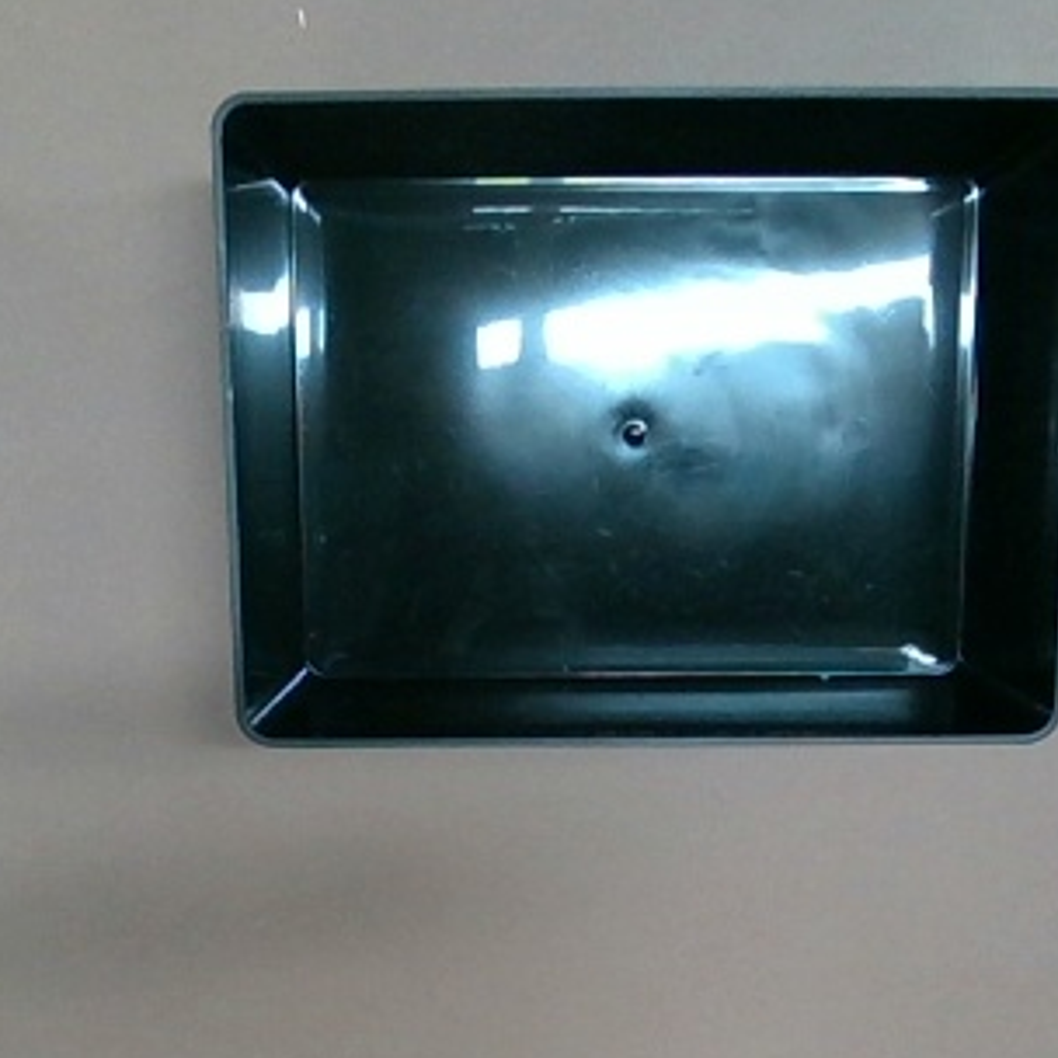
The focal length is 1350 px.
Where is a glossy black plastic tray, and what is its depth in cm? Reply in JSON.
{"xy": [652, 412], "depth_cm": 59.6}
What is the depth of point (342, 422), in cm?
59.8
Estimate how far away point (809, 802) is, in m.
0.626
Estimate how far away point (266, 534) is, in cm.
56.2
